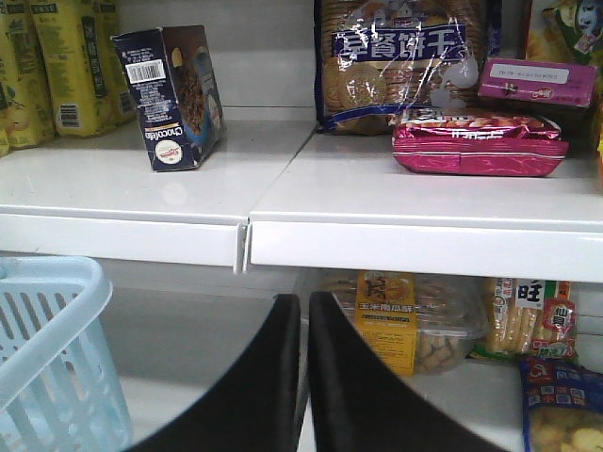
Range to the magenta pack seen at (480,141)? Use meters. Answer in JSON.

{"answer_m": 0.347}

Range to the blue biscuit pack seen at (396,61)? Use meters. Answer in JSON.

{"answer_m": 0.494}

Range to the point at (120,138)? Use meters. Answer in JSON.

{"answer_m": 0.564}

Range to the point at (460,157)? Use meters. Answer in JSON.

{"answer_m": 0.357}

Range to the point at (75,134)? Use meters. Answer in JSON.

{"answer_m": 0.565}

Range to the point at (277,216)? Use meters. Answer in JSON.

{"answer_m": 0.309}

